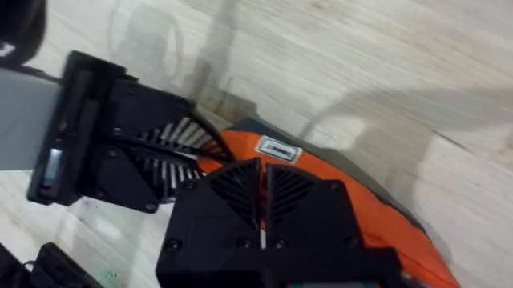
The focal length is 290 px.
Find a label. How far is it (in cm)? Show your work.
Pixel: (279, 150)
Endpoints: (258, 142), (298, 156)
Apparent size = √((298 − 258)² + (156 − 142)²) = 42 px
True size ≈ 3.7 cm
Depth = focal length × true size ÷ apparent size = 290 × 3.7 ÷ 42 = 25.5 cm
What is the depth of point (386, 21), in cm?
26.9
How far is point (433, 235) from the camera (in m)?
0.266
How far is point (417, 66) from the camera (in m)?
0.263
